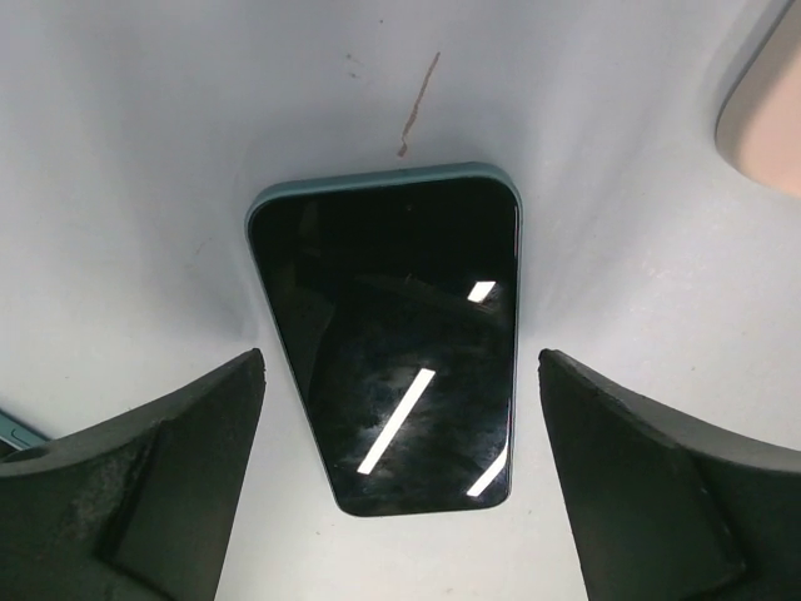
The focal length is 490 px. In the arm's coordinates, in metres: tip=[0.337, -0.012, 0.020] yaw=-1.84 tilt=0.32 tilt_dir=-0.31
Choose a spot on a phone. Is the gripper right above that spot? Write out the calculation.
Phone: at (18, 437)
Where the gripper would land: (398, 355)
Error right in the picture ~ -0.137 m
Error up in the picture ~ -0.038 m
Picture right, in the arm's axes = (cos(yaw), sin(yaw)) = (cos(-1.84), sin(-1.84)) = (-0.266, -0.964)
Picture up, in the arm's axes = (-sin(yaw), cos(yaw)) = (0.964, -0.266)
Move = error right * picture right + error up * picture up = -0.137 * (-0.266, -0.964) + (-0.038) * (0.964, -0.266) = (0.000, 0.142) m
Target = tip + move = (0.337, -0.012) + (0.000, 0.142) = (0.337, 0.130) m
Distance to move = sqrt(0.000**2 + 0.142**2) = 0.142 m
Lined up (within 0.02 m)? 0.142 >= 0.02, so no
